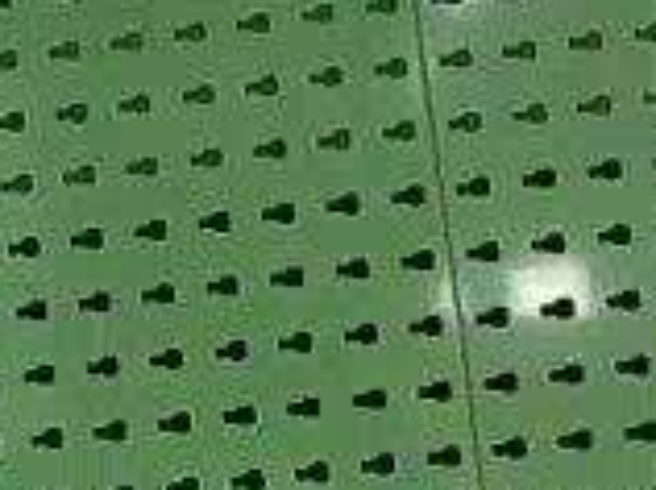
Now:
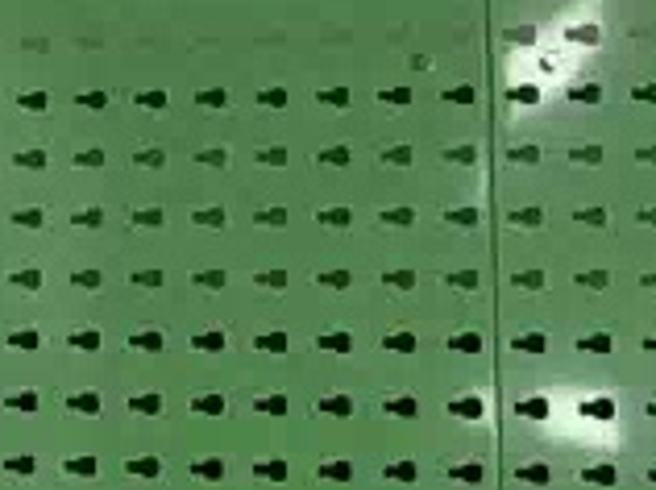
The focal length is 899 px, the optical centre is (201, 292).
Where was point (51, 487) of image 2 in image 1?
[13, 401]
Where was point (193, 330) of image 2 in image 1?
[134, 221]
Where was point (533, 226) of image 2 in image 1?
[464, 68]
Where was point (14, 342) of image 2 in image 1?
out of view
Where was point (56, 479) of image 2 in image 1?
[16, 392]
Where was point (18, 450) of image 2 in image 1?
out of view
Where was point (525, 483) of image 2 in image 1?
[486, 328]
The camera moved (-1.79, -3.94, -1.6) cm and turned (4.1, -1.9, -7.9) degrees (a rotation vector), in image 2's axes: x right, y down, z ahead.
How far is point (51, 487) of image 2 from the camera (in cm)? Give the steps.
Same point in image 1: (13, 401)
Lens distortion: small
With the camera's turn undone = (13, 401) rotated by (-4.1, 1.9, 7.9) degrees = (24, 441)
Disparity in y = 441 - 487 = -46 px
Pixels from centre = 441 - 292 = 149 px
Depth = (focal length * move down - pixels from centre * move ahead) / disparity = (899 * (-3.94) - 149 * (-1.6)) / (-46) = (-3542.06 - (-238.4)) / (-46) = -3303.66 / (-46) = 71.8 cm
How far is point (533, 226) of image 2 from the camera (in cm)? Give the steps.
Same point in image 1: (464, 68)
Lens distortion: small
With the camera's turn undone = (464, 68) rotated by (-4.1, 1.9, 7.9) degrees = (517, 173)
Disparity in y = 173 - 226 = -53 px
Pixels from centre = 173 - 292 = -119 px
Depth = (focal length * move down - pixels from centre * move ahead) / disparity = (899 * (-3.94) - (-119) * (-1.6)) / (-53) = (-3542.06 - 190.4) / (-53) = -3732.46 / (-53) = 70.4 cm
